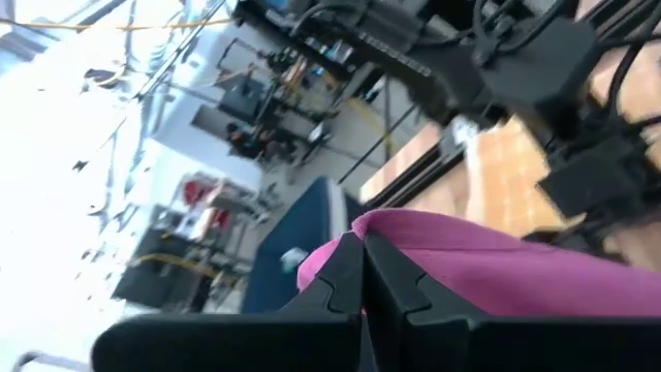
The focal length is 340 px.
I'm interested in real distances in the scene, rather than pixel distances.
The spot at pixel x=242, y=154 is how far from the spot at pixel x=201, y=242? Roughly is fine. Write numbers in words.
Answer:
one hundred eighty centimetres
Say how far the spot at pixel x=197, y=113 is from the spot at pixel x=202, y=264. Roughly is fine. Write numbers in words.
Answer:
two hundred twenty-eight centimetres
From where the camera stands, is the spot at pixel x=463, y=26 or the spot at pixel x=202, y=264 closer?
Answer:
the spot at pixel x=463, y=26
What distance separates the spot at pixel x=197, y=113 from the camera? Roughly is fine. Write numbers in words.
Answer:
four hundred fifteen centimetres
